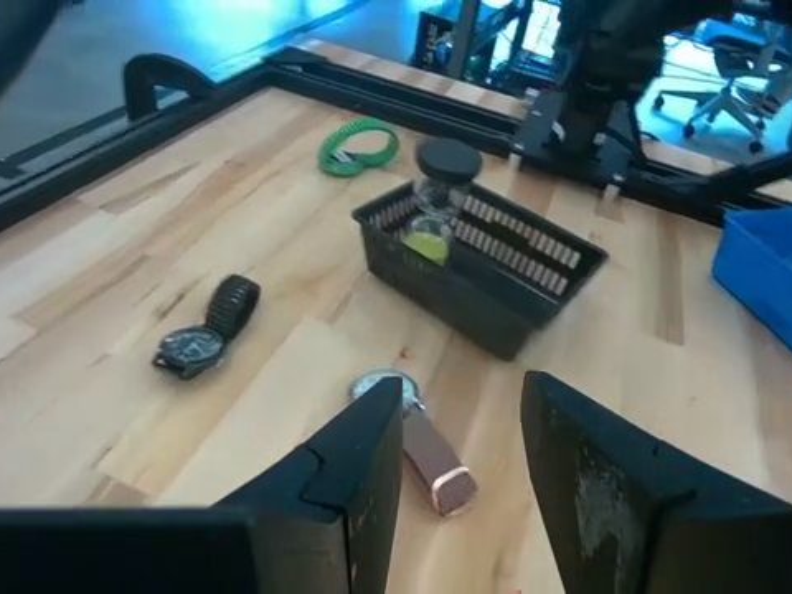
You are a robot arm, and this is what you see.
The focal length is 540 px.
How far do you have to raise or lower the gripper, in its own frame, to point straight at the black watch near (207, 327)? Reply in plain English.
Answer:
For the arm to point straight at the black watch near (207, 327), its up/down shift in the gripper's own frame is 7.0 centimeters down.
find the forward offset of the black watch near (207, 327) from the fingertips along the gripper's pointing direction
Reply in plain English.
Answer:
About 20.4 centimeters, forward only.
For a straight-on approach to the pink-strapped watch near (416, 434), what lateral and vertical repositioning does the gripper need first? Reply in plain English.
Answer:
Adjust 1.2 centimeters to the left and 11.1 centimeters down.
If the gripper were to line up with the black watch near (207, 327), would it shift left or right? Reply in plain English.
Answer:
Should be left.
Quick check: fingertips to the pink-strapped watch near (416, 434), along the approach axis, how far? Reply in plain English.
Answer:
Roughly 15.2 centimeters.
